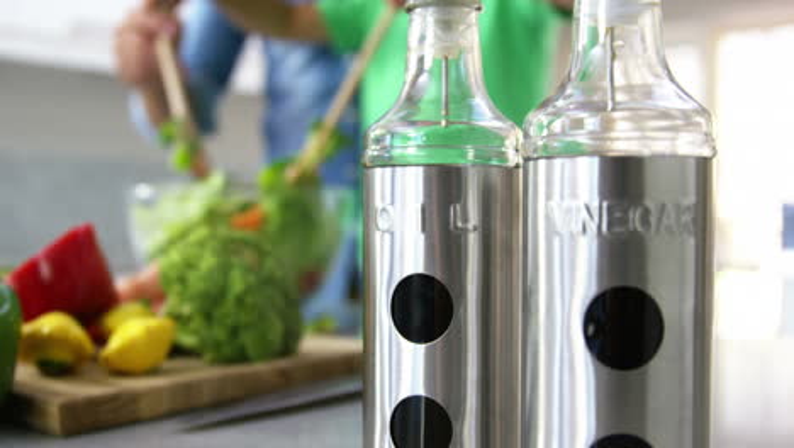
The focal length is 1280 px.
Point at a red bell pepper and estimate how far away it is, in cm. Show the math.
Position in the image: (67, 279)
Edges: (17, 294), (106, 265)
Size in pixels = √((106 − 17)² + (294 − 265)²) = 94 px
Actual size ≈ 9.4 cm
Depth = focal length × actual size ÷ size in pixels = 1280 × 9.4 ÷ 94 = 128.0 cm
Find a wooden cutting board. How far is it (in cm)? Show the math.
Position in the image: (170, 387)
Edges: (11, 408), (360, 360)
Size in pixels = √((360 − 11)² + (408 − 360)²) = 352 px
Actual size ≈ 32.0 cm
Depth = focal length × actual size ÷ size in pixels = 1280 × 32.0 ÷ 352 = 116.4 cm
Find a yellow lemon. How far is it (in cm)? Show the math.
Position in the image: (55, 343)
Edges: (21, 340), (95, 348)
Size in pixels = √((95 − 21)² + (348 − 340)²) = 74 px
Actual size ≈ 6.9 cm
Depth = focal length × actual size ÷ size in pixels = 1280 × 6.9 ÷ 74 = 119.4 cm
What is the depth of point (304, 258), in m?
1.58
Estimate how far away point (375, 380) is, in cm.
84.3
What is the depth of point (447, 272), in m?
0.82
